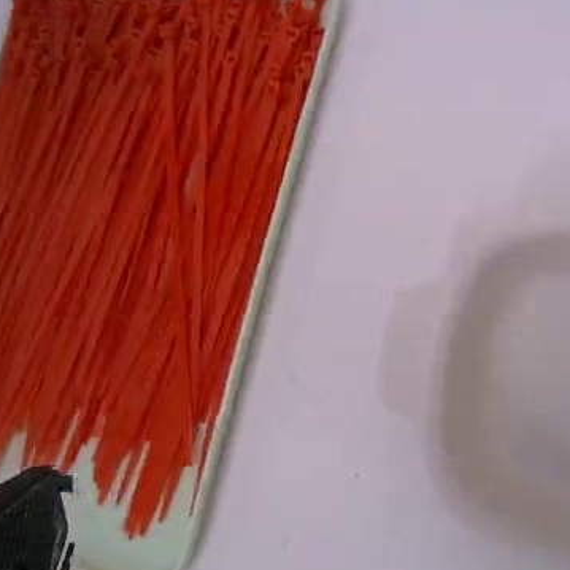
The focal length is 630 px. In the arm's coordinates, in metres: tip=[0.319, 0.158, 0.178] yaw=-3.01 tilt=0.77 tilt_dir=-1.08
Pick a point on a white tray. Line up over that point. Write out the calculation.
White tray: at (485, 361)
Spot straight below the gripper: (514, 454)
Error right in the image ≈ -0.010 m
Error up in the image ≈ 0.045 m
Image right, in the arm's axes = (cos(yaw), sin(yaw)) = (cos(-3.01), sin(-3.01)) = (-0.991, -0.131)
Image up, in the arm's axes = (-sin(yaw), cos(yaw)) = (0.131, -0.991)
Move = error right × image right + error up × image up = -0.010 × (-0.991, -0.131) + 0.045 × (0.131, -0.991) = (0.016, -0.043) m
Target = tip + move = (0.319, 0.158) + (0.016, -0.043) = (0.335, 0.115) m
Length of the move = √(0.016² + (-0.043)²) = 0.046 m
Lined up before the move (within 0.02 m)? 0.046 ≥ 0.02, so no
